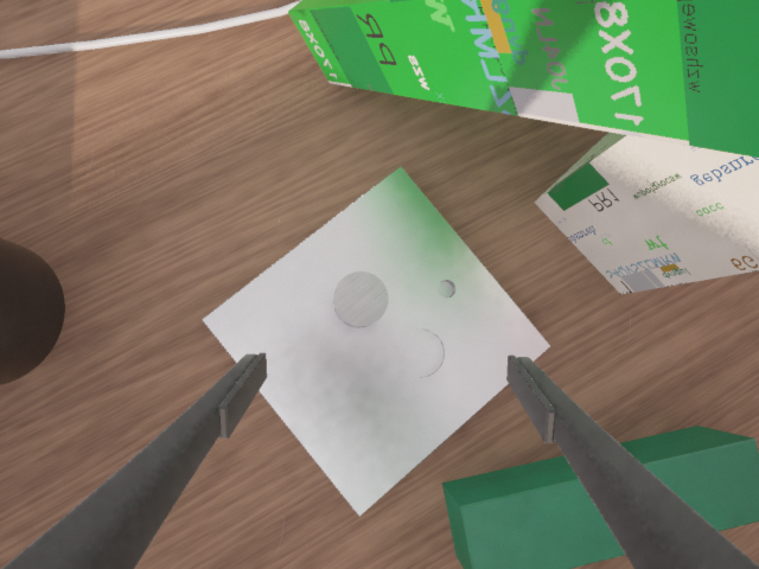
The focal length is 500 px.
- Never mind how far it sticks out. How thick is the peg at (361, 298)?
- 2.6 cm
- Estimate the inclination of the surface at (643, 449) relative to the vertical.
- 0°
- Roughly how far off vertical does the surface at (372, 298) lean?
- 90°
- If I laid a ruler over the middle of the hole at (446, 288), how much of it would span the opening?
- 1.0 cm
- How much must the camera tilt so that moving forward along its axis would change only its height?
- 9°
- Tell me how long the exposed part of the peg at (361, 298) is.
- 2.6 cm
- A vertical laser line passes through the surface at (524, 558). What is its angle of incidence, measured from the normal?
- 0°
